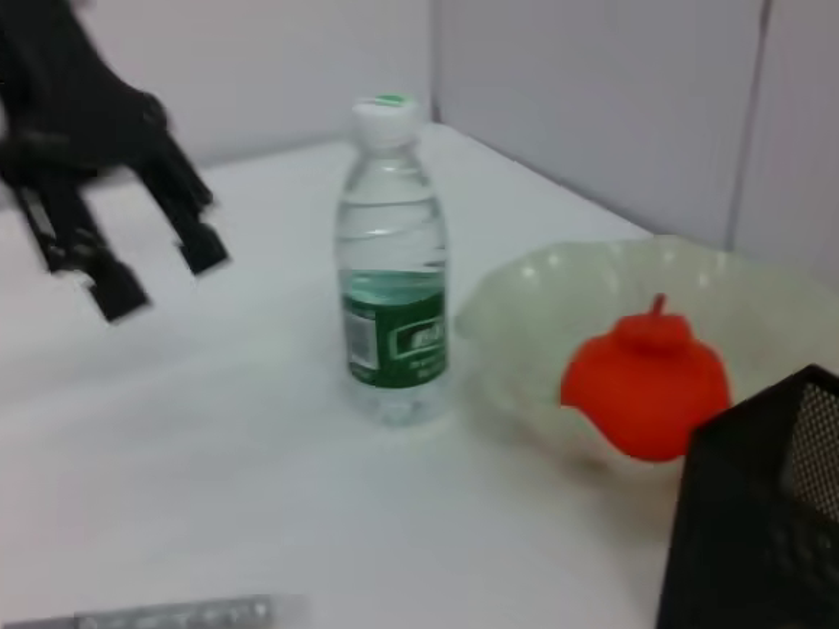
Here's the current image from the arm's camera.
Measured along its longest side, the bottle is about 18.1 cm.
The bottle is approximately 5.7 cm in width.
By my estimate, the fruit plate is 51.1 cm from the camera.
